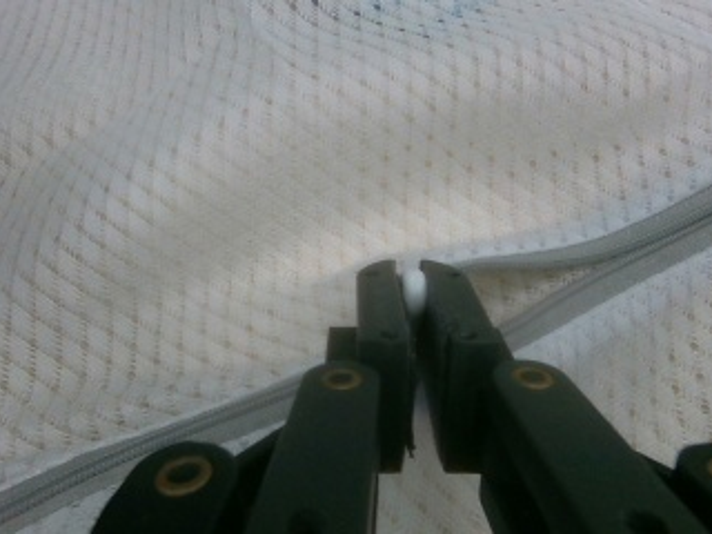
[request] Is it more than 7 cm from the camera to the point at (x=350, y=76)? Reply YES or NO.
[reply] YES
[request] The point at (x=110, y=23) to the zipper at (x=650, y=236), how far?
[reply] around 18 cm
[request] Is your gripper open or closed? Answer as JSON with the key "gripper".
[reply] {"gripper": "closed"}
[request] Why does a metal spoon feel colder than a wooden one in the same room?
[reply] Metal conducts heat away from your hand faster than wood does.
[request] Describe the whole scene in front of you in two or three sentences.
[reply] Pale, softly rumpled fabric with a pattern of tiny holes fills the view. A grey zipper runs diagonally across it, and your dark gripper reaches in from the bottom with a small white item between its fingertips. Some bluish marks are visible on the fabric near the top edge.
[request] How far off is the zipper at (x=650, y=236) from whoever took this picture?
[reply] around 13 cm
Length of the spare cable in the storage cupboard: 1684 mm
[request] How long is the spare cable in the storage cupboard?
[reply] 1684 mm
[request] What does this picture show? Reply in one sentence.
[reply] A dark gripper is pinching a small white item at a partly open grey zipper on pale, textured mesh-like fabric.
